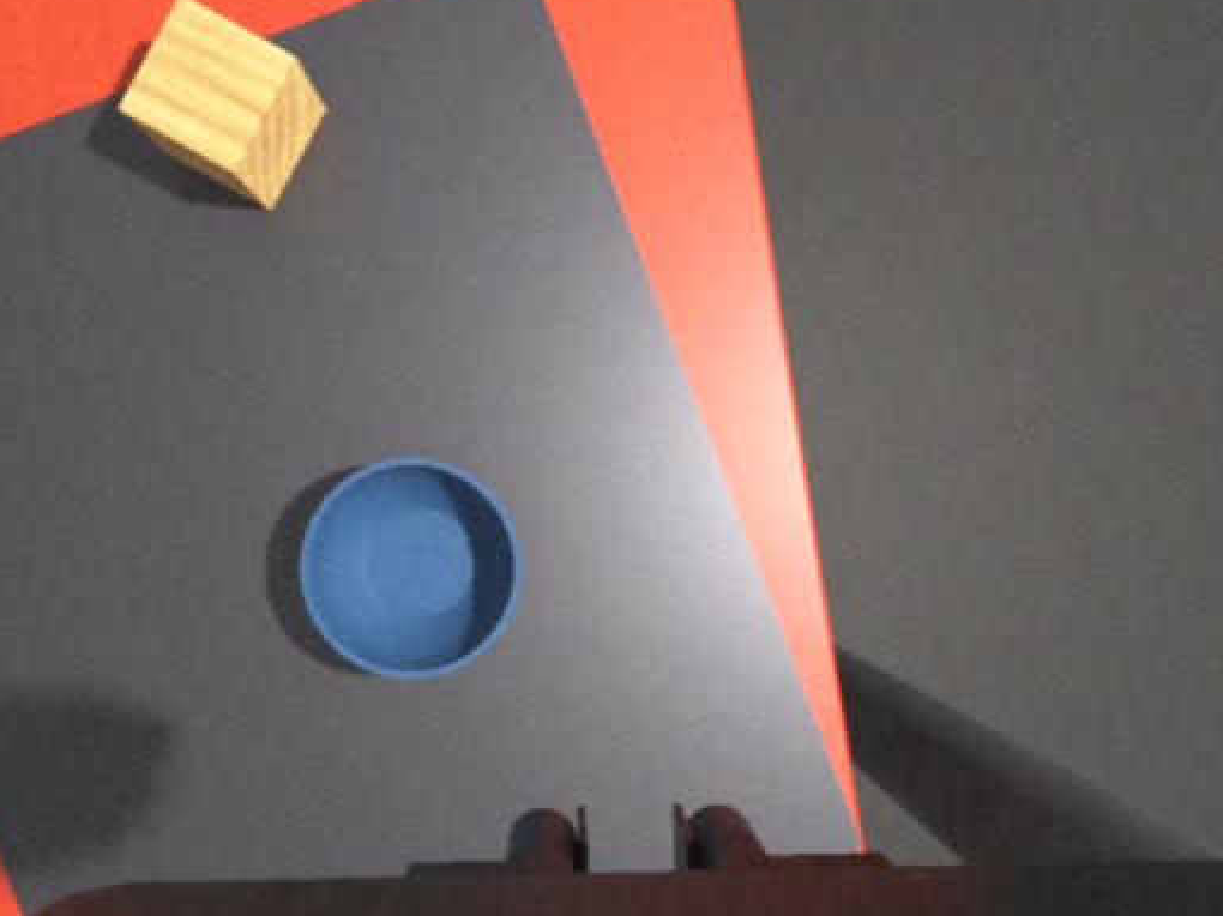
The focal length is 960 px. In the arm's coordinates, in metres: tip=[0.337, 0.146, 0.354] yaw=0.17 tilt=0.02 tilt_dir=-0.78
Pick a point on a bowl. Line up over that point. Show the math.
Bowl: at (411, 567)
Spot straight below the gripper: (577, 623)
Gap right in the image ≈ -0.076 m
Gap up in the image ≈ 0.028 m
Image right, in the arm's axes = (cos(yaw), sin(yaw)) = (cos(0.17), sin(0.17)) = (0.986, 0.169)
Image up, in the arm's axes = (-sin(yaw), cos(yaw)) = (-0.169, 0.986)
Move = gap right * image right + gap up * image up = -0.076 * (0.986, 0.169) + 0.028 * (-0.169, 0.986) = (-0.080, 0.015) m
Target = tip + move = (0.337, 0.146) + (-0.080, 0.015) = (0.257, 0.161) m
Length of the move = sqrt((-0.080)^2 + 0.015^2) = 0.081 m
Lined up to begin with (within 0.02 m)? 0.081 >= 0.02, so no
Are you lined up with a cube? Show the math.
Cube: at (224, 101)
Spot straight below the gripper: (577, 623)
Gap right in the image ≈ -0.139 m
Gap up in the image ≈ 0.222 m
Image right, in the arm's axes = (cos(yaw), sin(yaw)) = (cos(0.17), sin(0.17)) = (0.986, 0.169)
Image up, in the arm's axes = (-sin(yaw), cos(yaw)) = (-0.169, 0.986)
Move = gap right * image right + gap up * image up = -0.139 * (0.986, 0.169) + 0.222 * (-0.169, 0.986) = (-0.175, 0.195) m
Target = tip + move = (0.337, 0.146) + (-0.175, 0.195) = (0.162, 0.341) m
Length of the move = sqrt((-0.175)^2 + 0.195^2) = 0.262 m
Lined up (within 0.02 m)? 0.262 >= 0.02, so no
